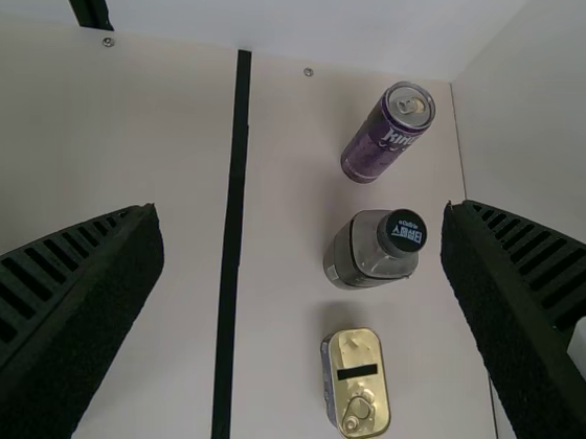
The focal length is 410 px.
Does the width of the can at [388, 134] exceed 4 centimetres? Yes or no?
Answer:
yes
